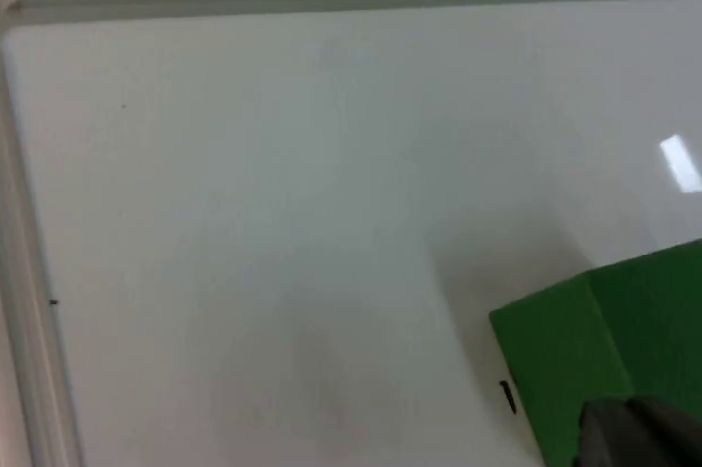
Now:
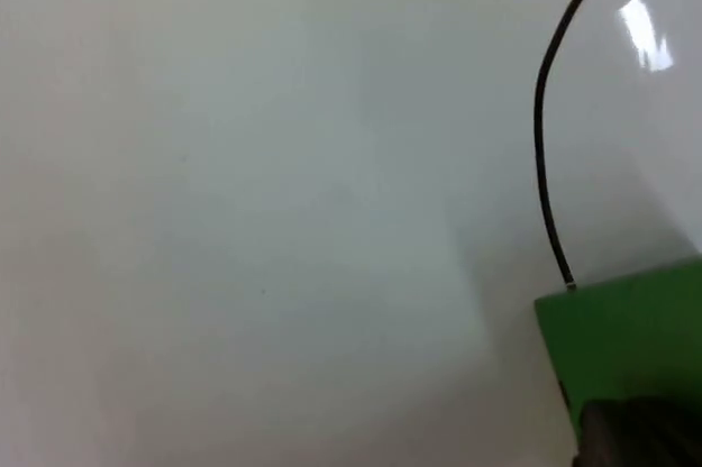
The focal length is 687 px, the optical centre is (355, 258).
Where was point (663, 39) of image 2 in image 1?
out of view
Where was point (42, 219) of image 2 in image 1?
[464, 205]
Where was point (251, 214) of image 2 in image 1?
[564, 219]
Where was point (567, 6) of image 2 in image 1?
out of view
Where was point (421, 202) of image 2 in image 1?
[653, 226]
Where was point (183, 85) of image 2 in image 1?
[529, 143]
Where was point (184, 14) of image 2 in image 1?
[530, 105]
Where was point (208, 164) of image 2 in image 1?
[542, 188]
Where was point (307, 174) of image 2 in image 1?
[592, 201]
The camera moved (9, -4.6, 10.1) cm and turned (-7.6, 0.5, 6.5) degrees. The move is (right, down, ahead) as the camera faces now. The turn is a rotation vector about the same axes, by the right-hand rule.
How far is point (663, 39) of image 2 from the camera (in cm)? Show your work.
Match in image 1: out of view, so can't triangulate
Depth ≈ 18.4 cm
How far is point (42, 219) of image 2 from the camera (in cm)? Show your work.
Match in image 1: (464, 205)
Lens distortion: small
With the camera's turn undone = (464, 205) rotated by (7.6, -0.5, -6.5) degrees = (448, 100)
Disparity in x = 448 − 42 = 406 px
Pixels from centre = 448 − 355 = 93 px
Depth = (focal length × move right − pixels from centre × move ahead) ÷ disparity = (687 × 9 − 93 × 10.1) ÷ 406 = (6183 − 939.3) ÷ 406 = 5243.7 ÷ 406 = 12.9 cm
